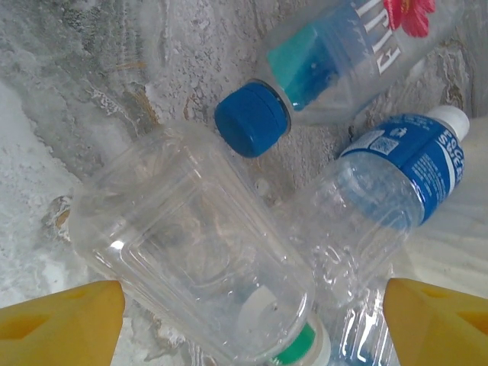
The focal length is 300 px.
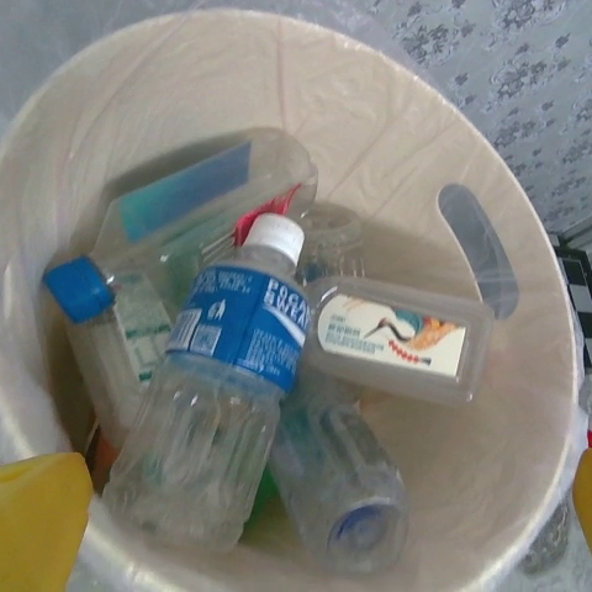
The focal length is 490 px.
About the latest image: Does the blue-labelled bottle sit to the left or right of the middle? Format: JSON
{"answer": "left"}
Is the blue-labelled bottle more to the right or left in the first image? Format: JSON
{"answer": "right"}
